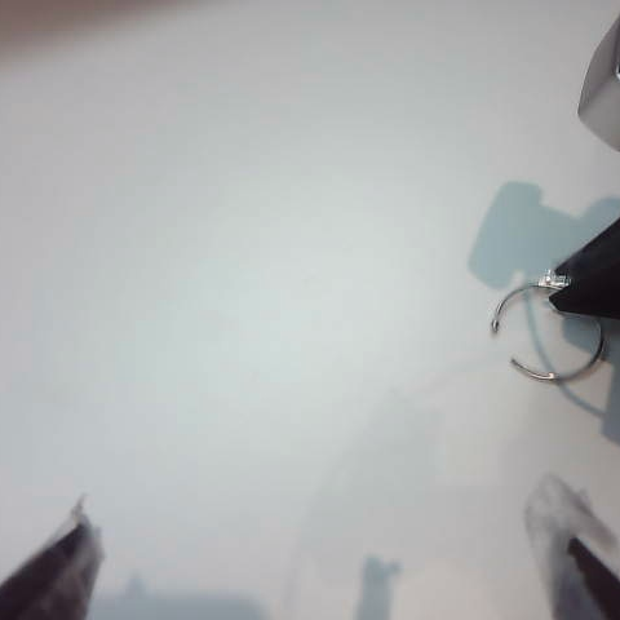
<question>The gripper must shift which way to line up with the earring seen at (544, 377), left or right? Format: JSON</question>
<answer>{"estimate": "right"}</answer>
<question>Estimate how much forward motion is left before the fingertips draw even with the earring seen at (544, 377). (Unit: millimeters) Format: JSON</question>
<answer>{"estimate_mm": 167}</answer>
